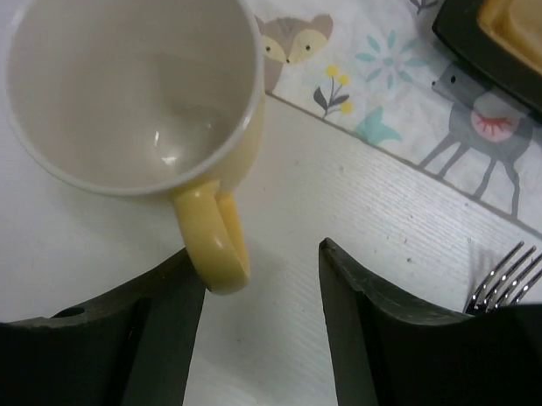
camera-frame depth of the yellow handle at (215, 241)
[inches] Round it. 4 in.
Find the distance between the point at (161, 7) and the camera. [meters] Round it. 0.12 m.
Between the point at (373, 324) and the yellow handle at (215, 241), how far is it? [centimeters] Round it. 5 cm.
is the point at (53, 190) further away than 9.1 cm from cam Yes.
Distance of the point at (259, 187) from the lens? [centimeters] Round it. 20 cm.
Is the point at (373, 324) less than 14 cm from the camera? Yes.
